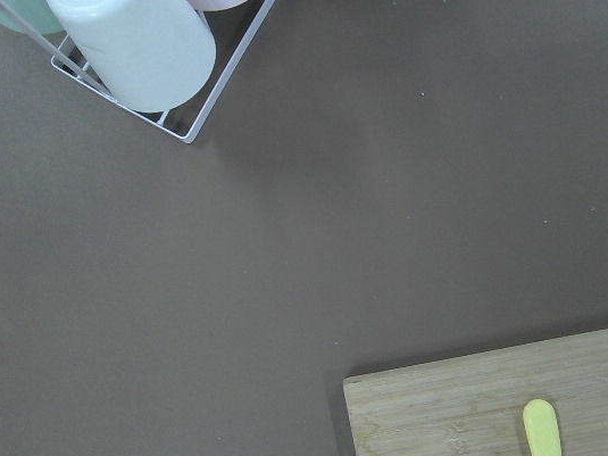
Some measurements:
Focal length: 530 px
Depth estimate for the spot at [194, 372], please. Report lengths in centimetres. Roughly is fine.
40 centimetres
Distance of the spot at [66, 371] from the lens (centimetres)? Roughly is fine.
41 centimetres
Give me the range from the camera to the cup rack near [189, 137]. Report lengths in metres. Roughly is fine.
0.42 metres
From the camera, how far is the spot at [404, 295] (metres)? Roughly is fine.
0.40 metres
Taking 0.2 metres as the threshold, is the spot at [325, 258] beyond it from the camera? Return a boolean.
true
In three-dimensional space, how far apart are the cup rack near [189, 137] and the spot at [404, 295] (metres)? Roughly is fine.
0.21 metres
